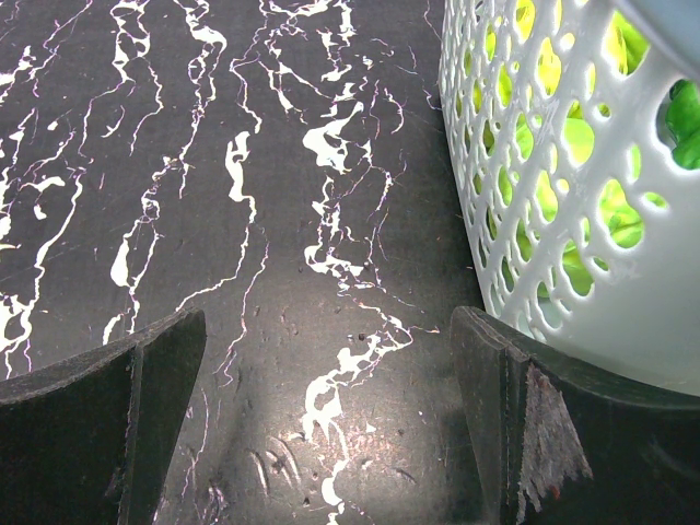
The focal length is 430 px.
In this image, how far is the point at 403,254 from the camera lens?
21.8 centimetres

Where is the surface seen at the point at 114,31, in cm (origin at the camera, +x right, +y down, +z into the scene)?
(-17.3, -17.3, 31.2)

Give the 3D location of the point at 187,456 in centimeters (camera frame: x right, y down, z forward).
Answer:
(-6.7, 7.8, 17.5)

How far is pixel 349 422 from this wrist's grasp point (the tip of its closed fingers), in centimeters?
5.8

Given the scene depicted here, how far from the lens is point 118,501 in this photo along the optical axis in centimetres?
9.0

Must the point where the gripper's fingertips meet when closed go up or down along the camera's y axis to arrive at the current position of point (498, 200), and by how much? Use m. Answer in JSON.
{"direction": "up", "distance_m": 0.041}

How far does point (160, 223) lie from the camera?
22.9 cm

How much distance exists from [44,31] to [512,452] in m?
0.40

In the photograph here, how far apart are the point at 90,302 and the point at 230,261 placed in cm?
7.0

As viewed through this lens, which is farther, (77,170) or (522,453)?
(77,170)

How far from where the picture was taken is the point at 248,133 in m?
0.26

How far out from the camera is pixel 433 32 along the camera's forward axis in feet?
1.00

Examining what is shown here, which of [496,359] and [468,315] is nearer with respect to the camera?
[496,359]

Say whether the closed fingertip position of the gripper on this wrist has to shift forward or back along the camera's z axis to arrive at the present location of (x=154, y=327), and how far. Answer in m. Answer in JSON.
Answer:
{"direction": "back", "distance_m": 0.032}

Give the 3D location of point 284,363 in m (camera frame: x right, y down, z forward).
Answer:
(-0.029, 0.043, 0.193)

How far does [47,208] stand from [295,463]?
194mm

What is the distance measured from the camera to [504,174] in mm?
147

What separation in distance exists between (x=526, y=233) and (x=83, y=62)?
31.7 centimetres

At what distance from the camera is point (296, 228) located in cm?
22.7

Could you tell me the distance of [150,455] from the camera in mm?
105

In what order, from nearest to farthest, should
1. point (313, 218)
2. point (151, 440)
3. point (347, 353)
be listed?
point (151, 440)
point (347, 353)
point (313, 218)

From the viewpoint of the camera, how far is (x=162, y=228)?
8.98 inches

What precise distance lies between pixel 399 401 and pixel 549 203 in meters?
0.11

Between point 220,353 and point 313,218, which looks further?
point 313,218

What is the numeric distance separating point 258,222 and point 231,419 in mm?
100

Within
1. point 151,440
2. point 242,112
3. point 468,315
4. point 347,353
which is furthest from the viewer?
point 242,112

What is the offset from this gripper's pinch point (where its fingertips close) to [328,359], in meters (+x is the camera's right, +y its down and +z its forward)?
(-0.002, 0.025, 0.044)
